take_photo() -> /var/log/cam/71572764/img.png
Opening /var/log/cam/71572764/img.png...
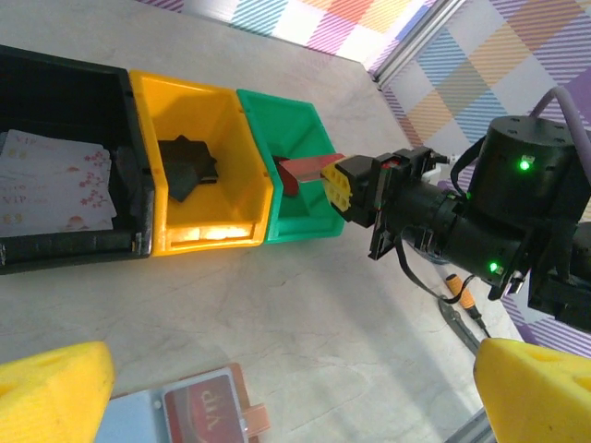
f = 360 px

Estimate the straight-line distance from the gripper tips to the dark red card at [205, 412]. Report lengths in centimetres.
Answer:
24.6 cm
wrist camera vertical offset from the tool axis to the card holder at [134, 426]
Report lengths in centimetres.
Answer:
Down 18.1 cm
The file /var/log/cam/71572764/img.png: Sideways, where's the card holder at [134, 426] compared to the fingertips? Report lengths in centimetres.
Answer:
Left 11.7 cm
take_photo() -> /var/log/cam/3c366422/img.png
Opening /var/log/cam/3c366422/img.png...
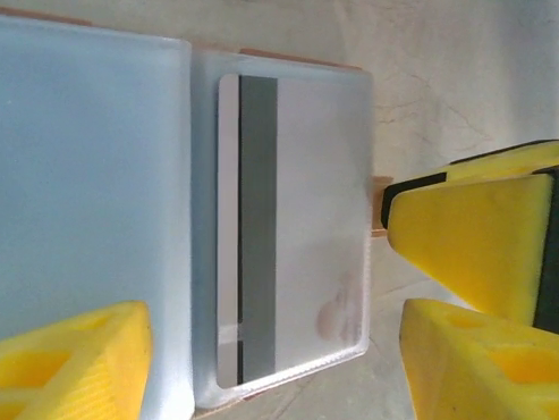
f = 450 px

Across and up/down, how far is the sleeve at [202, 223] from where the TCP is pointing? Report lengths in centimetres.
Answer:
Left 1.8 cm / up 0.7 cm
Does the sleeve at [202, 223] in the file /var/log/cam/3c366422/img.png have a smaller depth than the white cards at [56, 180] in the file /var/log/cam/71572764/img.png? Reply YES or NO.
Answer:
YES
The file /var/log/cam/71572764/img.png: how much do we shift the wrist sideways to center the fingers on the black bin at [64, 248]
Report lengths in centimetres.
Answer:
Left 17.4 cm
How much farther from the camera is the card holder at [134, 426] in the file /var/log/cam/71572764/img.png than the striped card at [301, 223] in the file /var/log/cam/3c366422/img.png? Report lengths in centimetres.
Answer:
13.5 cm
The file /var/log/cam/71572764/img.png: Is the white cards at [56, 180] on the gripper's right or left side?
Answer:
Left
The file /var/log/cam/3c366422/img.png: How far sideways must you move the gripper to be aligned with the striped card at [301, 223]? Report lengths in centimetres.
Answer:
Right 0.8 cm
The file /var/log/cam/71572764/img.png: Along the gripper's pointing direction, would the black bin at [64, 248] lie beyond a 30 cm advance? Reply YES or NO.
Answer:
NO
